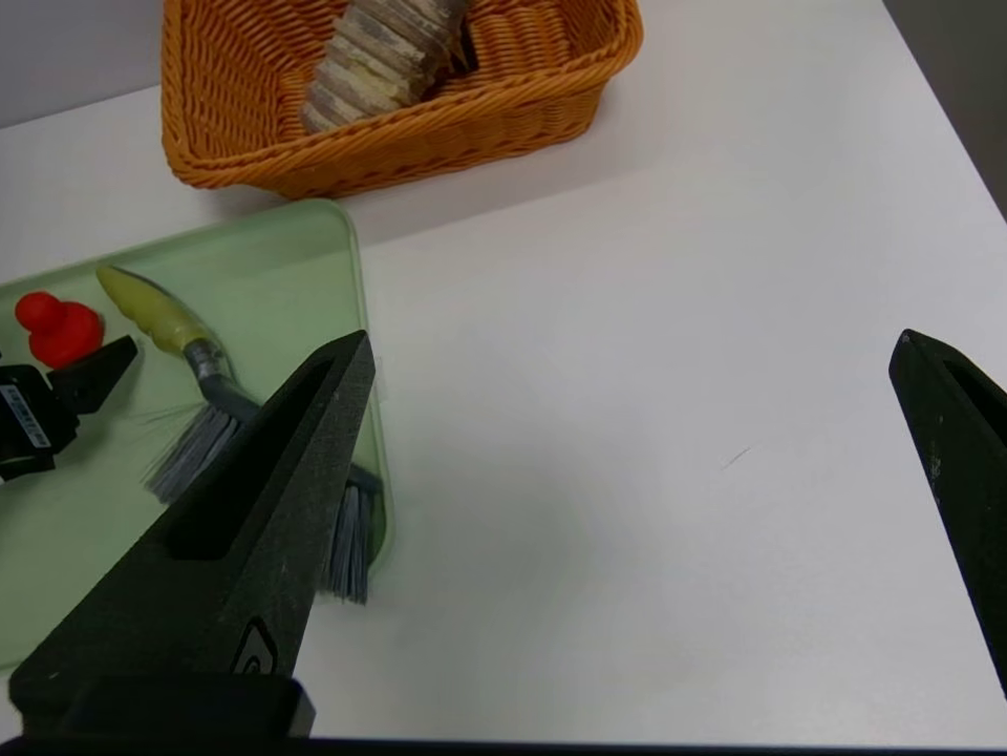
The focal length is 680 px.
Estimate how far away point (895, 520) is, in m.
0.365
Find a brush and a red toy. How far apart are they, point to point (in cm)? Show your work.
Brush: pixel (152, 308), depth ≈ 43.5 cm
Red toy: pixel (64, 327), depth ≈ 44.2 cm
Difference across the image ≈ 6.3 cm
Depth difference = 44.2 − 43.5 = 0.7 cm
Distance = √(difference across the image² + depth difference²) = √(6.3² + 0.7²) = 6.3 cm
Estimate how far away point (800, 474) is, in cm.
38.0
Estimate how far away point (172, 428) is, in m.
0.433
